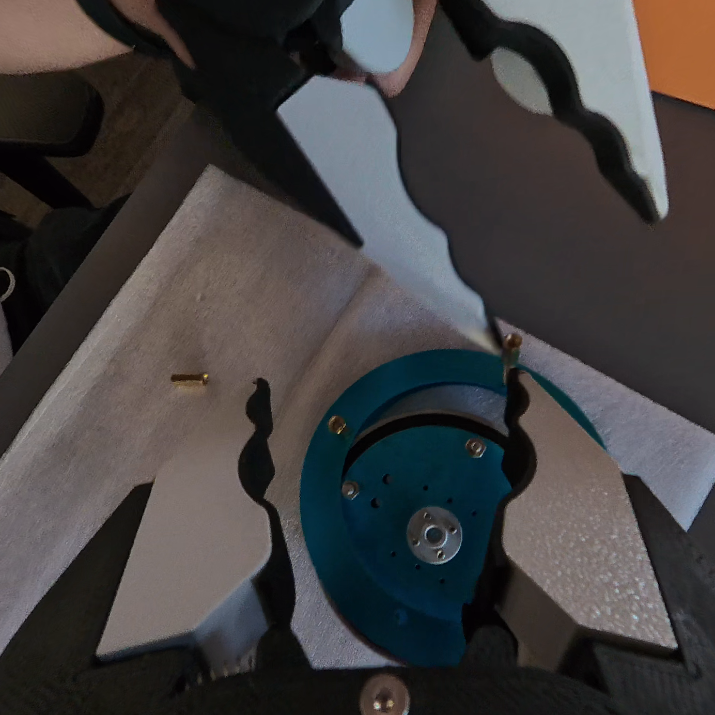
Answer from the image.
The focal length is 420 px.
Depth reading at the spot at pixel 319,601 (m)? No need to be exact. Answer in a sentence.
The distance between the lens and the spot at pixel 319,601 is 0.17 m.
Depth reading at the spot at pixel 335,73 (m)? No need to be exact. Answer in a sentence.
The distance between the lens and the spot at pixel 335,73 is 0.15 m.
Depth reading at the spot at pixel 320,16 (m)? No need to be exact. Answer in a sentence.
The distance between the lens and the spot at pixel 320,16 is 0.12 m.
